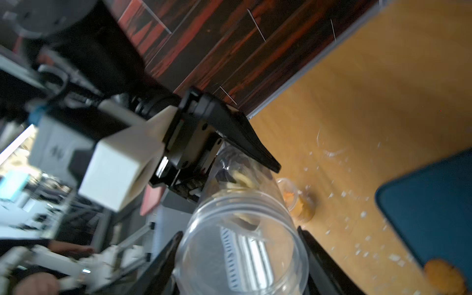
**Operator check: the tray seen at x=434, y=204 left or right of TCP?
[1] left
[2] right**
2

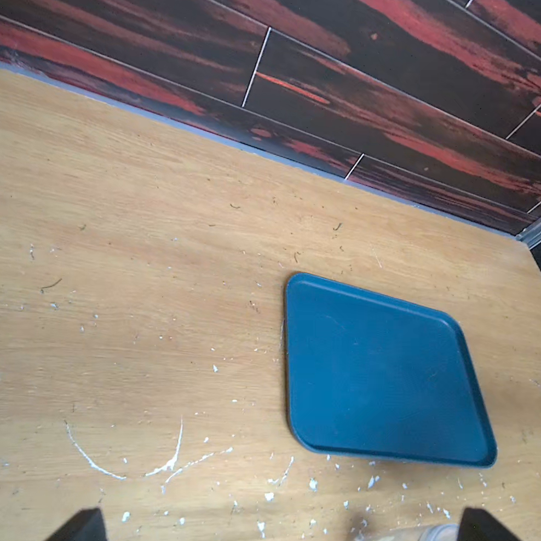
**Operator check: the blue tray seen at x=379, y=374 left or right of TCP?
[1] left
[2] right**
2

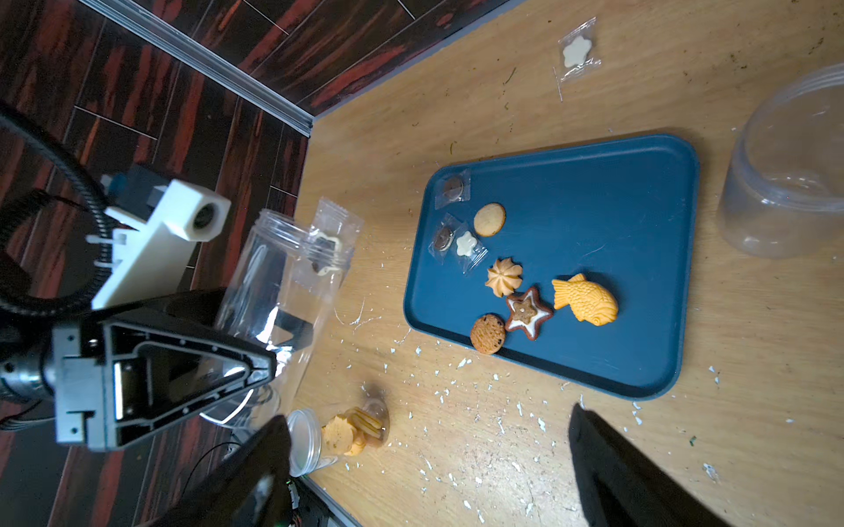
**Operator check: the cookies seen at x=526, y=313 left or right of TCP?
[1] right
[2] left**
1

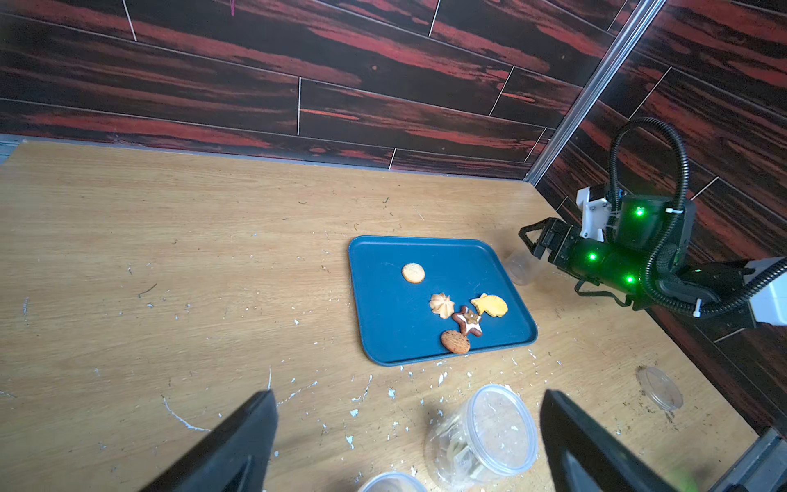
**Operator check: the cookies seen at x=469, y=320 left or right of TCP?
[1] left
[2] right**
2

